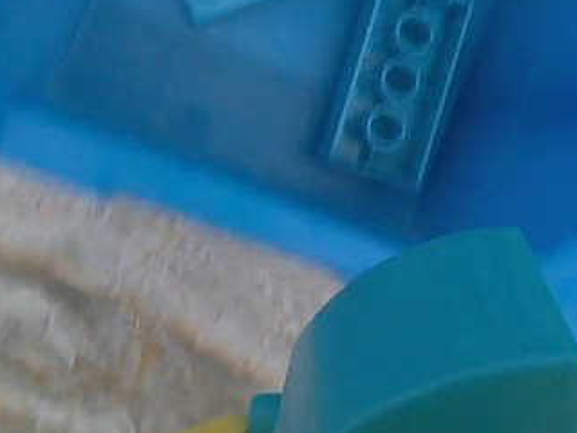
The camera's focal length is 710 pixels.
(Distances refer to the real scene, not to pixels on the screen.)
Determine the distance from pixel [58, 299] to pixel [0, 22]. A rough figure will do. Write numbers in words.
One hundred twelve millimetres.
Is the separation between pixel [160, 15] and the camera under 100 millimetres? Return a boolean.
False
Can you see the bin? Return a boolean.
True
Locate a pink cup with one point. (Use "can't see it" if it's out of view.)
can't see it
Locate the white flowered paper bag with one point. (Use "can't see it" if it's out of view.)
can't see it
